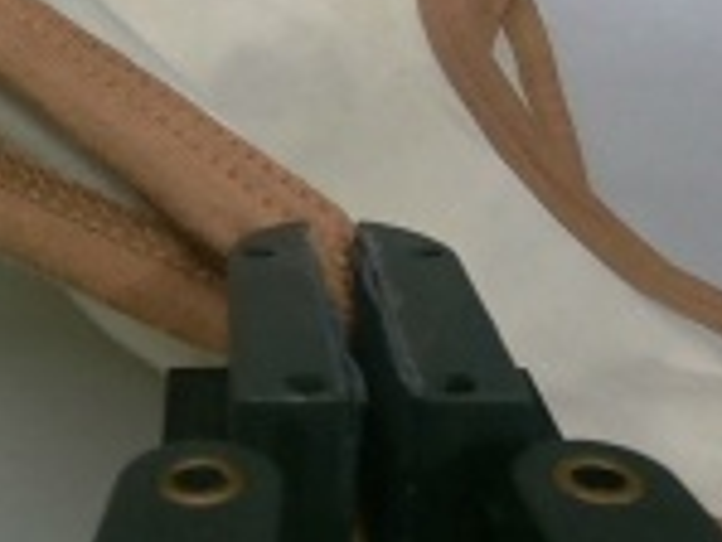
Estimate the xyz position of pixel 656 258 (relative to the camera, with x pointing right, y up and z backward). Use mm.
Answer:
(66, 3, -247)

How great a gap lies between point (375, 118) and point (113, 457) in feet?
0.36

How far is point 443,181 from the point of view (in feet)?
0.82

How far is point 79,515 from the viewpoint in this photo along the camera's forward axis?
0.585 ft

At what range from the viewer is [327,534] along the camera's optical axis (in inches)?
3.18

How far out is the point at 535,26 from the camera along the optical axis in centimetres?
28.4

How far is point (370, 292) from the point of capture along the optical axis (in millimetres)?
102

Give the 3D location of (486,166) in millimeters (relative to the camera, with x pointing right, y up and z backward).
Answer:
(29, 25, -253)

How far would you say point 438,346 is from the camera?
0.09 meters

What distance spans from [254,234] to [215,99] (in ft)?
0.42

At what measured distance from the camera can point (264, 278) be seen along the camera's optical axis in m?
0.10

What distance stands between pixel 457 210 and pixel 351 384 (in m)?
0.17

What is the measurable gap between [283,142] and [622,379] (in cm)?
9.0

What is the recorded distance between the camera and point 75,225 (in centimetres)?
12.6

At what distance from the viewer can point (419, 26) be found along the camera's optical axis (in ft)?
0.89

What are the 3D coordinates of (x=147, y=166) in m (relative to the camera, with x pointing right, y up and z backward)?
(-0.025, 0.012, -0.120)

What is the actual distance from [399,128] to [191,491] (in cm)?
18.9
